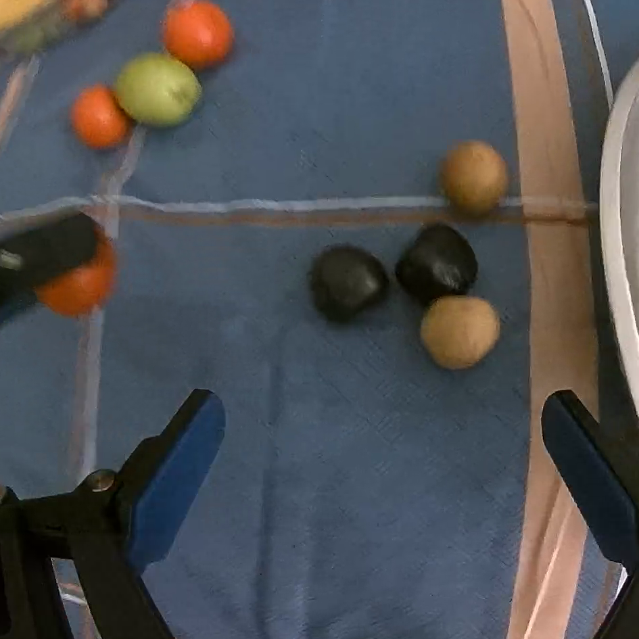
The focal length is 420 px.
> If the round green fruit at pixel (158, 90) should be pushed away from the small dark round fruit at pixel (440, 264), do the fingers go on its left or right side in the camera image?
Right.
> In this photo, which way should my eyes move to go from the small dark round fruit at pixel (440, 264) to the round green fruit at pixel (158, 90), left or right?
Left.
